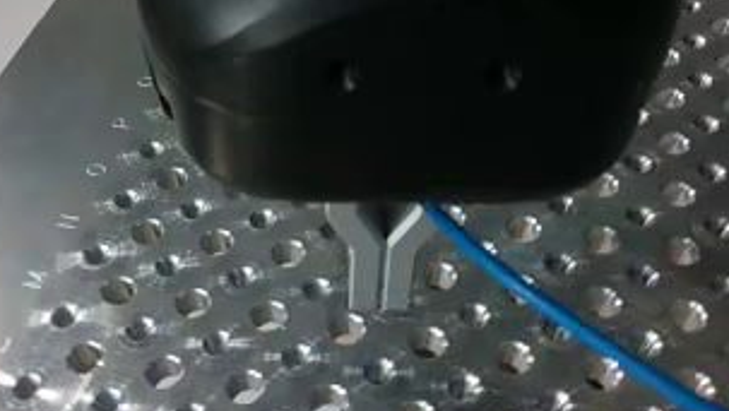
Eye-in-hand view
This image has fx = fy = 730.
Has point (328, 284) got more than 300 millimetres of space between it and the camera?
nope
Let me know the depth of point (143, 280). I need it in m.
0.187 metres
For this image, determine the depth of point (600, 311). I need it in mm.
182 millimetres
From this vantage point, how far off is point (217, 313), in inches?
7.1 inches
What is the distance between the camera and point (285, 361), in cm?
17.2 centimetres
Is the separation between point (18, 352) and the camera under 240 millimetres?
yep
